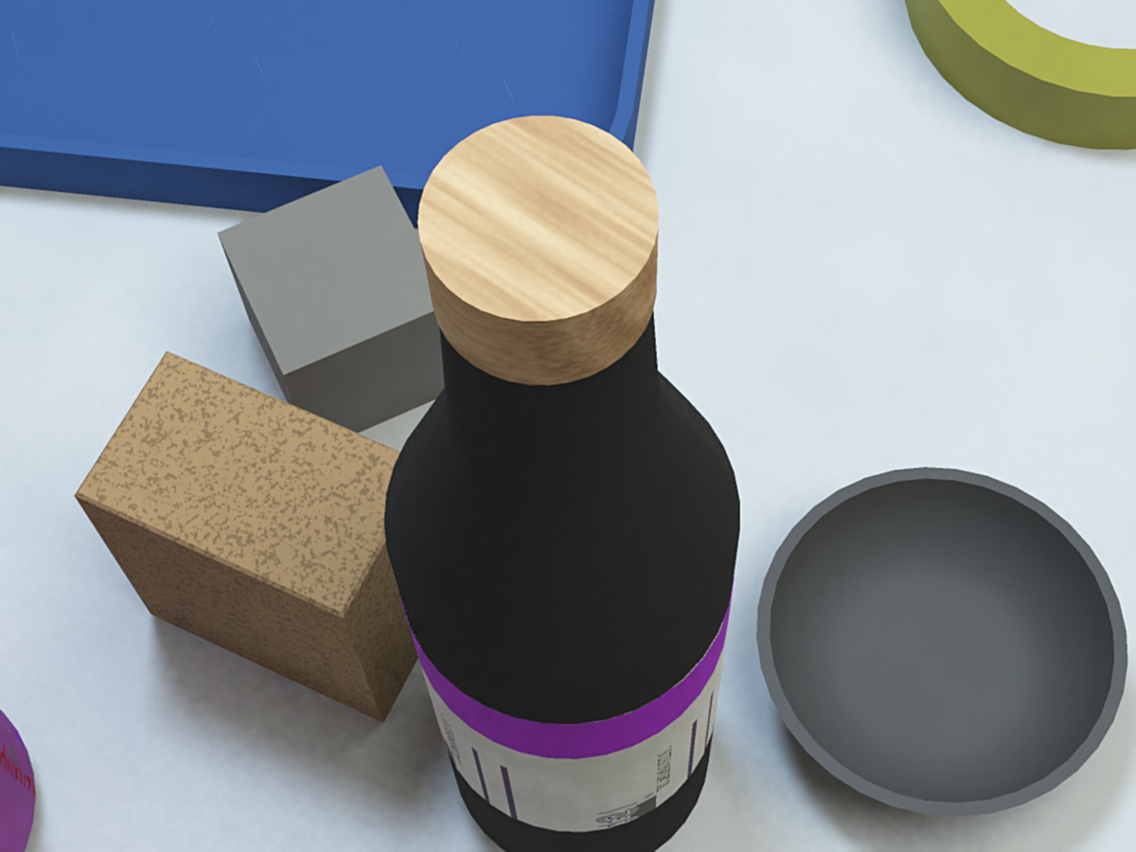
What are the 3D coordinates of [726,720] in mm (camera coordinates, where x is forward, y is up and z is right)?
(448, -69, 37)

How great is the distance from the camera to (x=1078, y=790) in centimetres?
43.8

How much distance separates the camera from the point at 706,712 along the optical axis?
374 mm

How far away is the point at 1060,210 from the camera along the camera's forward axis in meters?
0.51

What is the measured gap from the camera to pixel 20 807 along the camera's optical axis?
1.399 ft

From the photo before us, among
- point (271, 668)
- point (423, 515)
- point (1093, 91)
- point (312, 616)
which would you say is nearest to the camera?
point (423, 515)

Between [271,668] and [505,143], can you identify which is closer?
[505,143]

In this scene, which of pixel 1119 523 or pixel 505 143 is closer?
pixel 505 143

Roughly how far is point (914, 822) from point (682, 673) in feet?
0.43

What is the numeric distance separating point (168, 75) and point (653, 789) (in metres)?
0.26

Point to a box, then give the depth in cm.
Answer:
(257,532), 39.3 cm

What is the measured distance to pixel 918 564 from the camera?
1.500 ft

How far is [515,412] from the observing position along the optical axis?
0.26 meters

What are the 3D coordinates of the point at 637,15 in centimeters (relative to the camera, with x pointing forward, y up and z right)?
(51.3, 11.0, 1.9)

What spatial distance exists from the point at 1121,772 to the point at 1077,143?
0.563ft

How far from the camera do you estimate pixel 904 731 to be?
17.36 inches

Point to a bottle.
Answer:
(560,502)

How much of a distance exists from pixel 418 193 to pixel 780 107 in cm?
10.4

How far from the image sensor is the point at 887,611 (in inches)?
17.87
